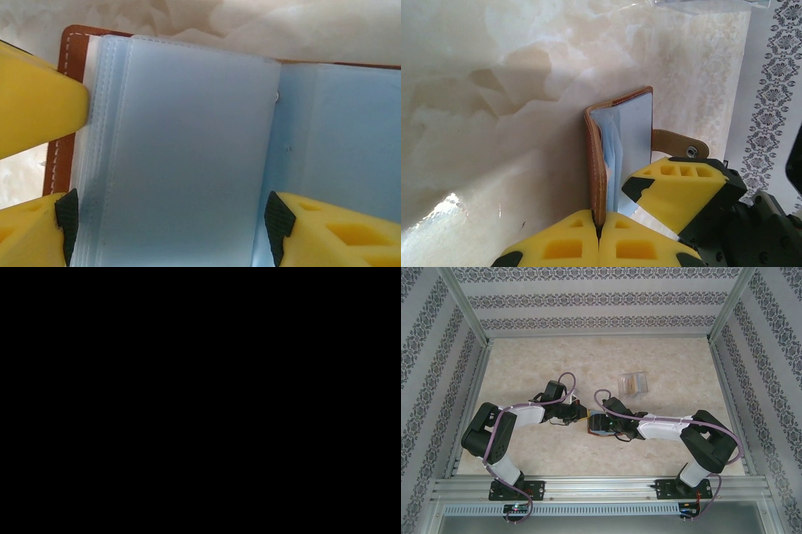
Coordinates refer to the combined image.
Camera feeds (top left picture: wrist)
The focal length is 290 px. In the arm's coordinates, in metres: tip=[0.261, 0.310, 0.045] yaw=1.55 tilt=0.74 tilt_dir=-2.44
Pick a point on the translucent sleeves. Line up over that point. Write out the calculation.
Translucent sleeves: pixel (184, 139)
Going straight down, the gripper lands at: (173, 205)
Offset right in the picture ≈ 0.004 m
Offset up in the picture ≈ 0.022 m
Picture right, in the arm's axes = (cos(yaw), sin(yaw)) = (cos(1.55), sin(1.55)) = (0.021, 1.000)
Picture up, in the arm's axes = (-sin(yaw), cos(yaw)) = (-1.000, 0.021)
Move = offset right · picture right + offset up · picture up = 0.004 · (0.021, 1.000) + 0.022 · (-1.000, 0.021) = (-0.022, 0.004) m
Target = tip + move = (0.261, 0.310) + (-0.022, 0.004) = (0.239, 0.314) m
Distance to move = √((-0.022)² + 0.004²) = 0.022 m
Lined up before moving (within 0.02 m)? 0.022 ≥ 0.02, so no
